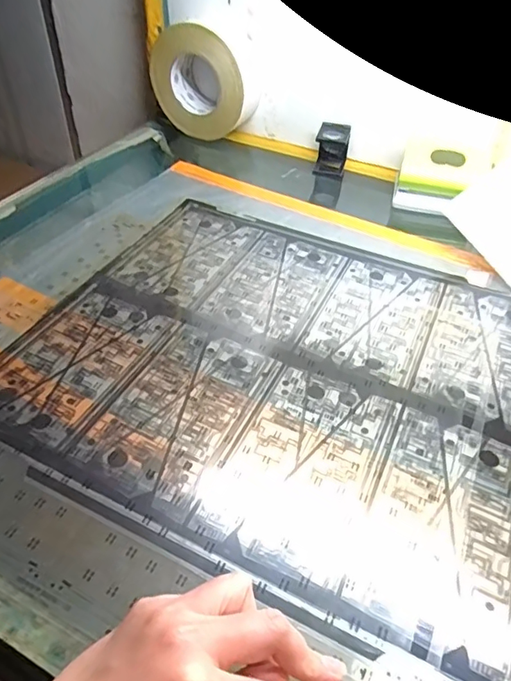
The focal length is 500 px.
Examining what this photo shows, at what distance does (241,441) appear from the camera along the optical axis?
0.351 metres

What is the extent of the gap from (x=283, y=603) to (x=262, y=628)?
4.9 cm

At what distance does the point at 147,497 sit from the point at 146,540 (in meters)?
0.028

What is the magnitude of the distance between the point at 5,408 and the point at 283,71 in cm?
57.1

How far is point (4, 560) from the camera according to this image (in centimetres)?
29.0

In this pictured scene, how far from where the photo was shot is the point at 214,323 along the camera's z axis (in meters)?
0.437

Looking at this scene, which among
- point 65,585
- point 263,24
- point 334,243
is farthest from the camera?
point 263,24

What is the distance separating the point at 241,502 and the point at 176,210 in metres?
0.370

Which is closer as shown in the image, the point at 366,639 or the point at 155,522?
the point at 366,639

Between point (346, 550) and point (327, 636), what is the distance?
0.159ft

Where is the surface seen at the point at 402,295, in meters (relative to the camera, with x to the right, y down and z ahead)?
(0.140, -0.043, 0.477)

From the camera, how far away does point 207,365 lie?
1.314ft

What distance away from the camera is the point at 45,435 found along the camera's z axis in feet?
1.138

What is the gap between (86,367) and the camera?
392 mm

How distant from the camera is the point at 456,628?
26.8 centimetres

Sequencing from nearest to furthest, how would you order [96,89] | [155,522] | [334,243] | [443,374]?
[155,522], [443,374], [334,243], [96,89]

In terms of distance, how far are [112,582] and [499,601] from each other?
21.7 cm

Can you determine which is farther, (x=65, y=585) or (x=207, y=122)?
(x=207, y=122)

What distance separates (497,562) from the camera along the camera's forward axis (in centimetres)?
29.6

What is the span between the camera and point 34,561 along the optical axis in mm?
288

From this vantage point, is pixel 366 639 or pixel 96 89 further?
pixel 96 89

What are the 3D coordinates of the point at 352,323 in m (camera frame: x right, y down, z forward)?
(0.086, -0.015, 0.446)

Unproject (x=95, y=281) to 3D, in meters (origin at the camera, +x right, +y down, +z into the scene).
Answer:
(-0.152, -0.056, 0.476)
